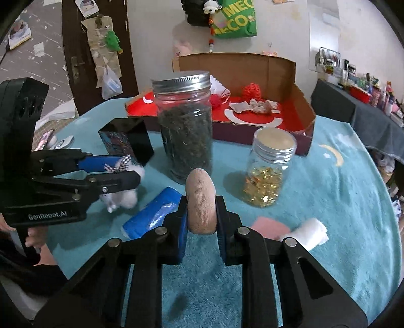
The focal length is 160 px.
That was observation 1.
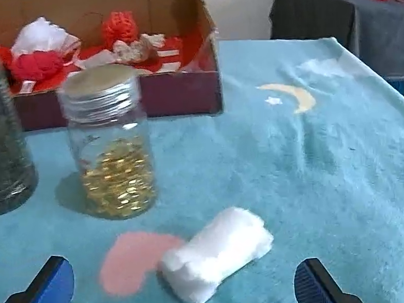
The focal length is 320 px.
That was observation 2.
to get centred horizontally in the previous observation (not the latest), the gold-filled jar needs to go left.
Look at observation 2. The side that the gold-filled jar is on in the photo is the left.
